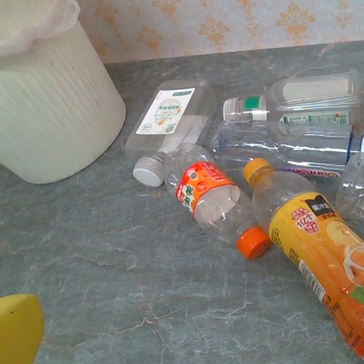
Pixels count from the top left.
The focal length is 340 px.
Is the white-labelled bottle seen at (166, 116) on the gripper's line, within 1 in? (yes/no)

no

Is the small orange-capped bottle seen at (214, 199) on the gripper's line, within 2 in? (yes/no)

no

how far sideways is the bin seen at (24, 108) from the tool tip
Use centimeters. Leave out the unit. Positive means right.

-23.3

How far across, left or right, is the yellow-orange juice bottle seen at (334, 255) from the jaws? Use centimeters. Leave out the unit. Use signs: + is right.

9.6

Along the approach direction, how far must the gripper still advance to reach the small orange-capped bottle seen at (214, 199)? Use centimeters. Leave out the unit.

22.8

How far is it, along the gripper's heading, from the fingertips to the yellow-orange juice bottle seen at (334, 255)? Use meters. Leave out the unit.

0.137

